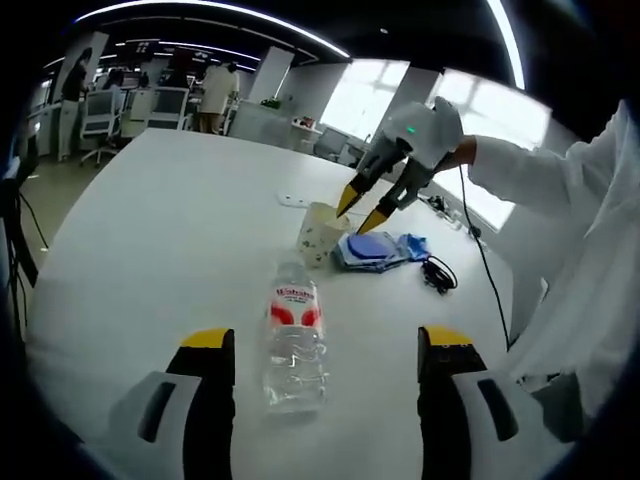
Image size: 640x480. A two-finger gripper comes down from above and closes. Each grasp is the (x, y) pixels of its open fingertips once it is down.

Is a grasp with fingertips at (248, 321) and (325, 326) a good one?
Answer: Yes

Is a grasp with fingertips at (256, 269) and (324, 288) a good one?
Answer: No

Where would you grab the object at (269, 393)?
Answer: [[250, 306], [330, 351]]

